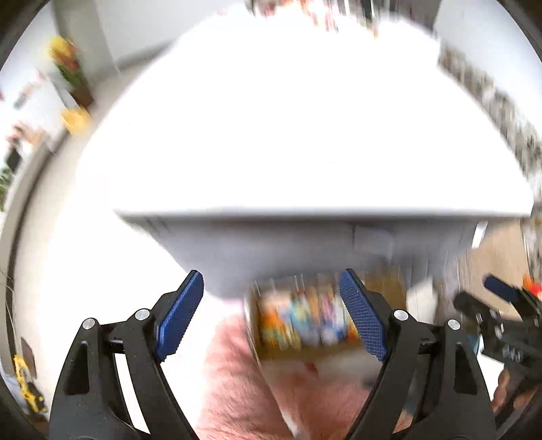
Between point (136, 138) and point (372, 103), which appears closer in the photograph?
point (136, 138)

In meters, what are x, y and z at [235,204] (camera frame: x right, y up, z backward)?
(-0.027, 0.011, -0.146)

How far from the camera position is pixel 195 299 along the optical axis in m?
0.096

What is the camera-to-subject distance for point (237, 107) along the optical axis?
19.3 cm

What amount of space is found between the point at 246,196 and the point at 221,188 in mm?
20

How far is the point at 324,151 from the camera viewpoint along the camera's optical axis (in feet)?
0.542

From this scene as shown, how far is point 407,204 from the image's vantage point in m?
0.151

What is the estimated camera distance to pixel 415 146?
0.583 feet

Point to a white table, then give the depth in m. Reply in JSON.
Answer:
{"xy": [288, 129], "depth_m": 0.177}

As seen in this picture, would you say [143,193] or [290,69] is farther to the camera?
[290,69]

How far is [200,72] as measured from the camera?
24.2 centimetres

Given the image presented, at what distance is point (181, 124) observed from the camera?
18.2 centimetres

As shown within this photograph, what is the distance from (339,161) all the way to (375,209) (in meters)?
0.049

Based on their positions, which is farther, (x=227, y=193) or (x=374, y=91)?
(x=374, y=91)

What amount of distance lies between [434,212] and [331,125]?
132 millimetres

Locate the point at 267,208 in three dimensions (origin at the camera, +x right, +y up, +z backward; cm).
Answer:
(-0.4, 0.8, -14.9)

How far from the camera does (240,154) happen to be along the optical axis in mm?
161

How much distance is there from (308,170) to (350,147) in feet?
0.171
